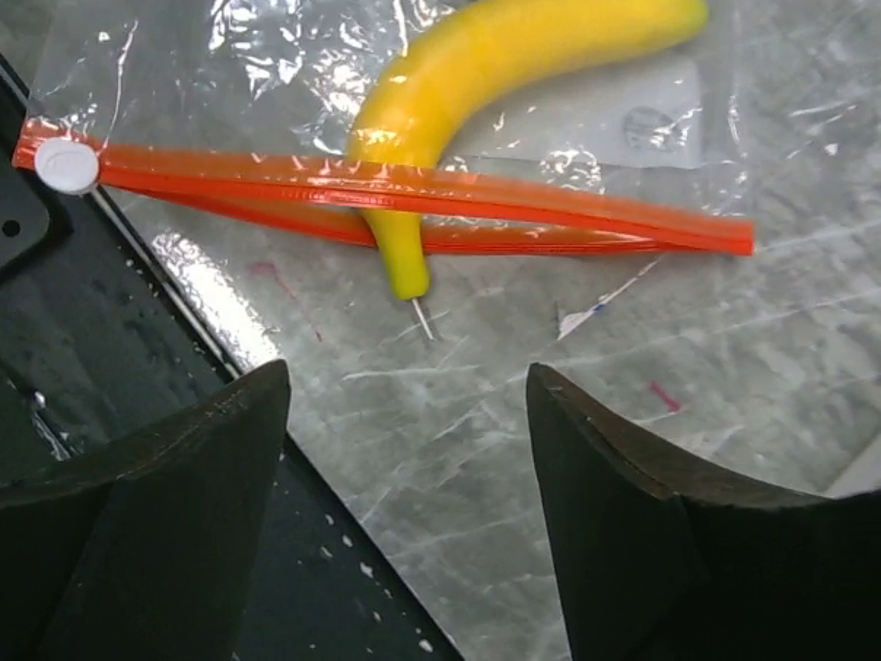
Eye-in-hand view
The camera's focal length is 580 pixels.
Quick one: lateral offset from the jaws to the single banana located at 517,41?
[A] right by 3.7 cm
[B] left by 3.7 cm
[A]
Does the TCP fall short of the white slider located at 67,165 after 2.5 cm along its heading?
[A] No
[B] Yes
[B]
Is the orange-red zip strip located at 559,207 less than 4.4 cm from where the fingers end?
[A] Yes
[B] No
[B]
